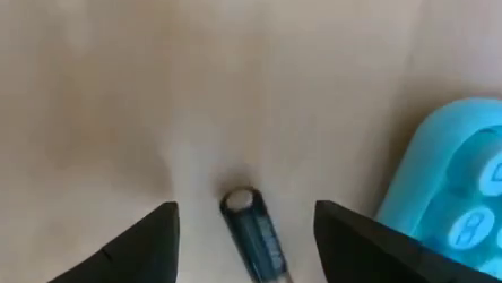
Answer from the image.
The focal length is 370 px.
Q: If the small dark cylindrical battery near (244, 211) rolls and bumps the blue calculator, does the blue calculator get pushed right or left as the camera sees it?
A: right
Q: Which way should the wrist camera pan, right or left, to bring the blue calculator to the middle of the image?
A: right
